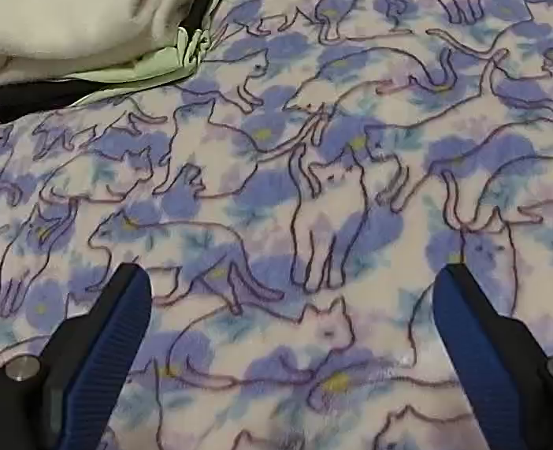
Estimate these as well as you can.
Say the depth of the spot at <165, 155>. Roughly is fine. Write numbers in words.
Answer: three hundred ninety-five millimetres
How far away from the viewer does the blanket at <447, 89> sit? Roughly is fine. Write numbers in words.
Answer: three hundred fifty-six millimetres
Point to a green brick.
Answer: not found
